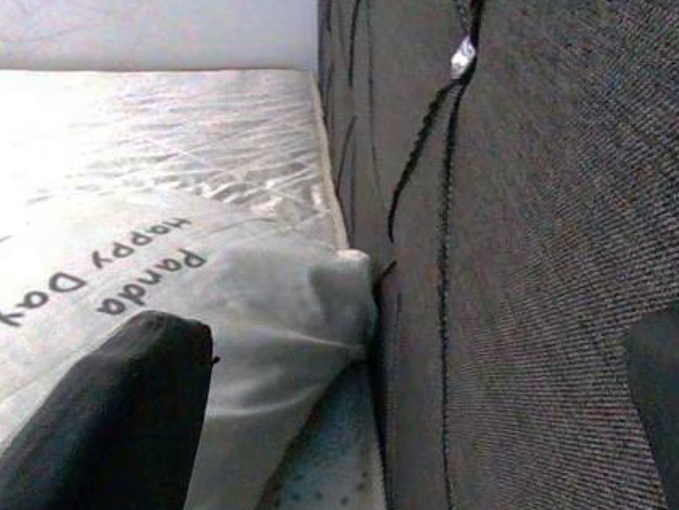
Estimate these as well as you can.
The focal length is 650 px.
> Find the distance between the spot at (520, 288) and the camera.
About 18.5 centimeters.
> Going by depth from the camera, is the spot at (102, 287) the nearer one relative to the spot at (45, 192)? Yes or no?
Yes
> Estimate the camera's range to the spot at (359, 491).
43.7 centimeters, roughly.
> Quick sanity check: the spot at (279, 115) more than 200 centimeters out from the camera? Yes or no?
No
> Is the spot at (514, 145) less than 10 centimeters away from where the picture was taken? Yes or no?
No
